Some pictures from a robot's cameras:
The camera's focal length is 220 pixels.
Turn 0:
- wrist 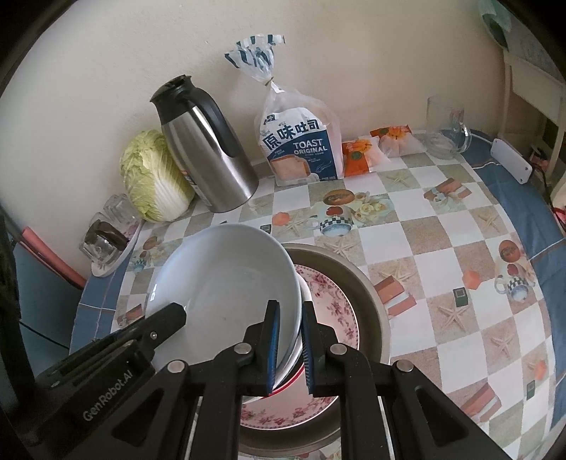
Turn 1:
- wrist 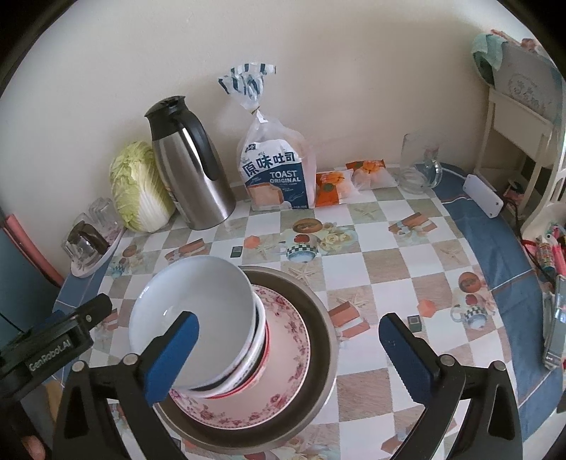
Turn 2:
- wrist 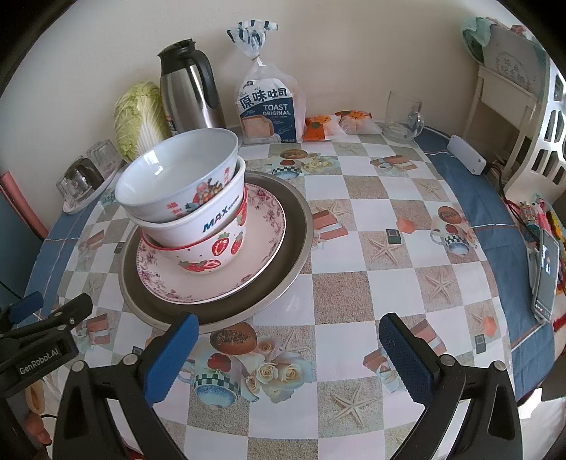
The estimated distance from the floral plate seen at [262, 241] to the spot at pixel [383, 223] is 6.8 in.
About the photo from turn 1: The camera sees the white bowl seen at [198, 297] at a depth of 7.1 in.
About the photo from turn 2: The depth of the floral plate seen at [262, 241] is 9.5 in.
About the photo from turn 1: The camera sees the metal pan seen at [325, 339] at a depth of 8.2 in.
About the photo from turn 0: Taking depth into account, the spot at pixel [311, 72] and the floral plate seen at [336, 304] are 17.0 in apart.
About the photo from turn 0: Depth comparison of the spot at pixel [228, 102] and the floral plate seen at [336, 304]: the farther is the spot at pixel [228, 102].
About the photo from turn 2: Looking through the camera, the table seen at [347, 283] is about 9.6 in away.
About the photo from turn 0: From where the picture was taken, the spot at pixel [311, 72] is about 13.1 in away.
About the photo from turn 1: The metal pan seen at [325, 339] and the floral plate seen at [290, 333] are 1.9 in apart.
